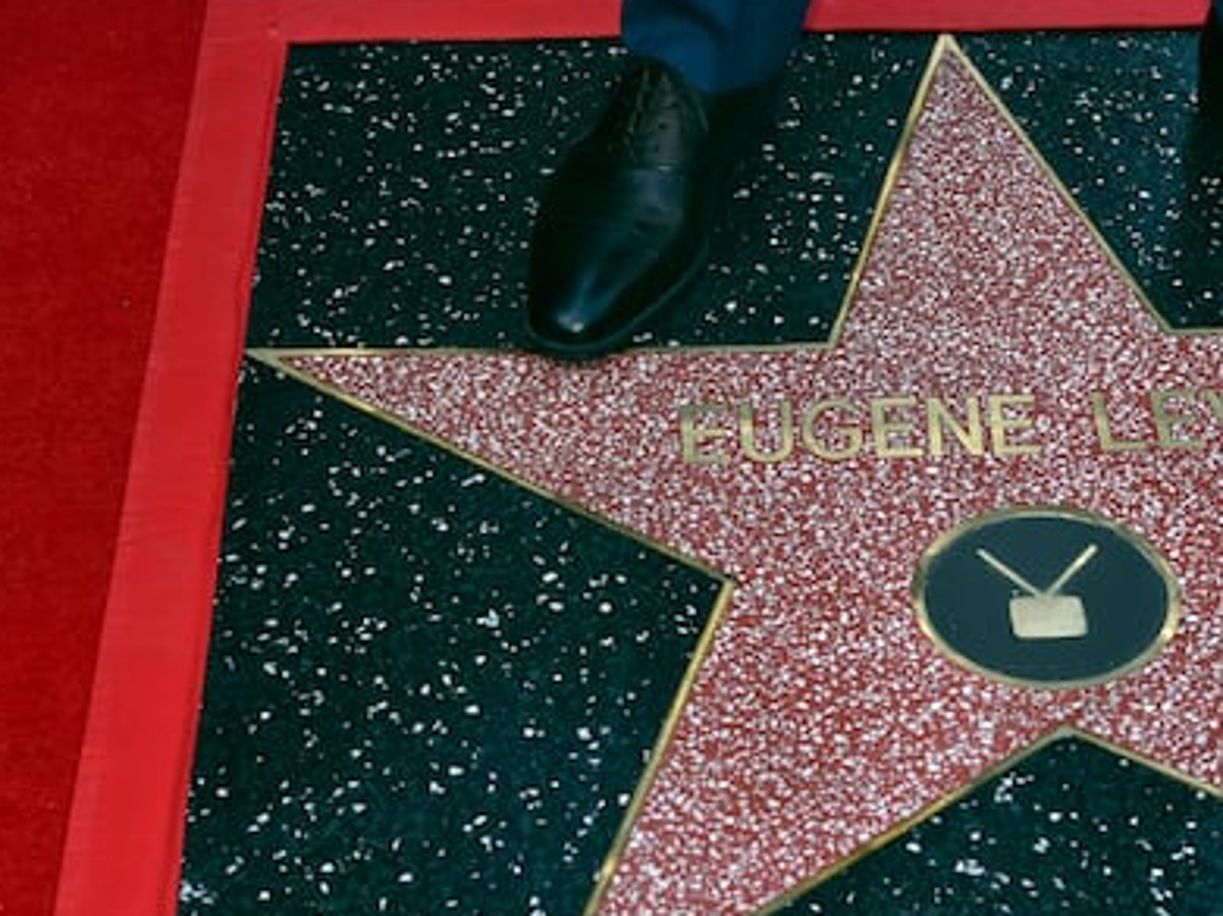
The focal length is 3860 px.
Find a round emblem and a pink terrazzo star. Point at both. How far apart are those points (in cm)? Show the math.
Round emblem: pixel (1045, 597), depth: about 225.5 cm
Pink terrazzo star: pixel (1001, 431), depth: about 236.3 cm
Offset across the image: about 9.8 cm
Depth offset = 236.3 - 225.5 = 10.8 cm
Total distance = sqrt(offset across the image^2 + depth offset^2) = sqrt(9.8^2 + 10.8^2) = 14.6 cm
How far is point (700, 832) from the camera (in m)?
2.12
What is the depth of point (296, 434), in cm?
233.3
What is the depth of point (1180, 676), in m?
2.22
